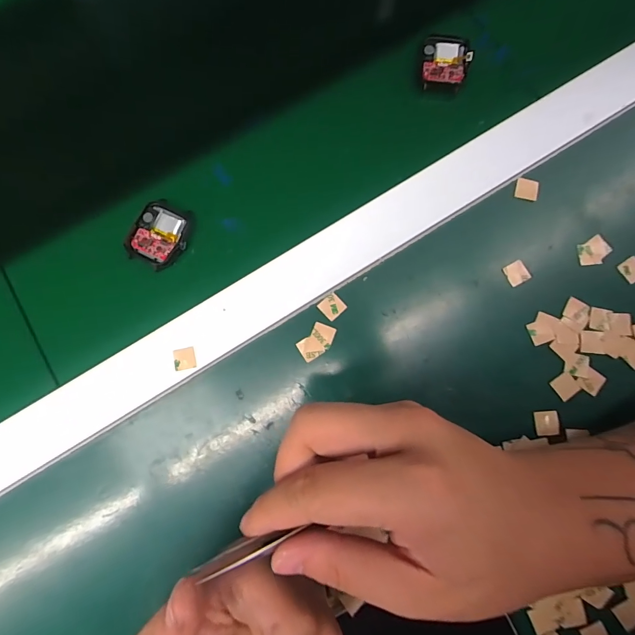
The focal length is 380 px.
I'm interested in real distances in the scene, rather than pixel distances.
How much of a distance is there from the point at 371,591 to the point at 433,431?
0.218 ft

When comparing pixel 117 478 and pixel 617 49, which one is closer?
pixel 617 49

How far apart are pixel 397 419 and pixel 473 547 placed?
0.164 feet

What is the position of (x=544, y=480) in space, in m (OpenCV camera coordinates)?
(0.106, 0.075, 0.181)

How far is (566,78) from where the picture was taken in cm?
27.2

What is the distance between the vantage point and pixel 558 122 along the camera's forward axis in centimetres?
28.9

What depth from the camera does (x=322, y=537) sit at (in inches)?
6.16

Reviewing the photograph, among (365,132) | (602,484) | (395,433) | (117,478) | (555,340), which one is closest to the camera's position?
(395,433)

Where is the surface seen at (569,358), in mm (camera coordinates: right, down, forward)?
(175, 27, 263)

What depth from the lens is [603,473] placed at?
0.18 m

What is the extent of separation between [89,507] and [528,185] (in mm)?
906

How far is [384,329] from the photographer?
0.45 metres

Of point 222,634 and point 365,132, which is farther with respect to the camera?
point 365,132

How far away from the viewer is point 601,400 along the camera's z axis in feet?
0.85

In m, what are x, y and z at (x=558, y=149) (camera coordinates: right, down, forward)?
(0.178, -0.124, 0.270)

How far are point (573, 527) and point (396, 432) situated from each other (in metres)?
0.09

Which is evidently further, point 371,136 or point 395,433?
point 371,136

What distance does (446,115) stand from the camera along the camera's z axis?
0.28 m

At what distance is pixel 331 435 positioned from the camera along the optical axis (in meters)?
0.16

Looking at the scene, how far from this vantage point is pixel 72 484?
76.0cm

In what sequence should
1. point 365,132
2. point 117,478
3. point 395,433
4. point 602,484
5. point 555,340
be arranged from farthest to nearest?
1. point 117,478
2. point 365,132
3. point 555,340
4. point 602,484
5. point 395,433

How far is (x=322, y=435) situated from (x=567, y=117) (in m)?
0.31

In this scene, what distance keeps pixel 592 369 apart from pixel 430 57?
258 mm
